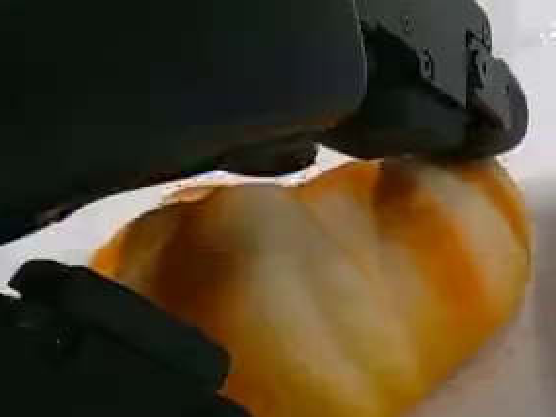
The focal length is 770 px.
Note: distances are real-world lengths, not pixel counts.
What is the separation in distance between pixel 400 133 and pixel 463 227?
0.106ft

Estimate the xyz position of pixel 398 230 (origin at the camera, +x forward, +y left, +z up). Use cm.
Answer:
(14.8, -2.3, -0.4)

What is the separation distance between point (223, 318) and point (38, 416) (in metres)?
0.051

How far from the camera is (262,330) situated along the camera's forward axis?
0.440 ft

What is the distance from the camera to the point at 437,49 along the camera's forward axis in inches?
5.03

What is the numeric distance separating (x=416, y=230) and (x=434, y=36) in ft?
0.127

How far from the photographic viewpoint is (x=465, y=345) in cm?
15.2

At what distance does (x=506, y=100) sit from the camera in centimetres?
15.3

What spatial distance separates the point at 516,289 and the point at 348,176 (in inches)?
1.66

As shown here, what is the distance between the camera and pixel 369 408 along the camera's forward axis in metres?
0.141

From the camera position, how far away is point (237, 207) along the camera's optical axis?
14.1 centimetres

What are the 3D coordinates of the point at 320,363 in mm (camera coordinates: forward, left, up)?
(137, -8, -28)

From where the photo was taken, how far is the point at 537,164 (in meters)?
0.208

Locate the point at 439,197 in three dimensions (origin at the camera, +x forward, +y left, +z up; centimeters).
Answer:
(15.0, -3.2, 0.2)

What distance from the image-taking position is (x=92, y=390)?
0.089 metres

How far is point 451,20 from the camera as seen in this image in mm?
136

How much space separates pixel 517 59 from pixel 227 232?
158 mm
